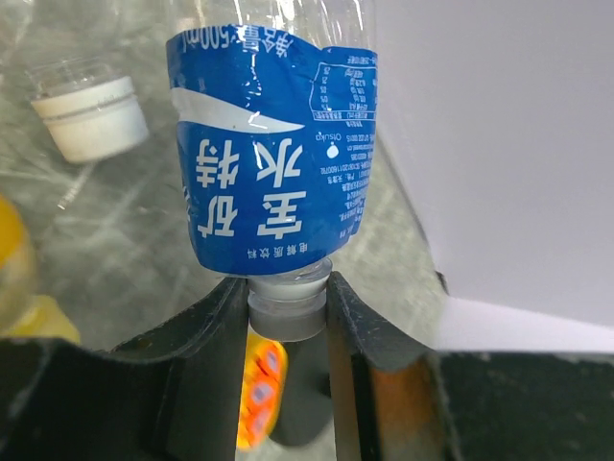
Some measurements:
The blue label has a width of 0.055 meters.
The camera sees the white cap at column 97, row 122 at a depth of 0.141 meters.
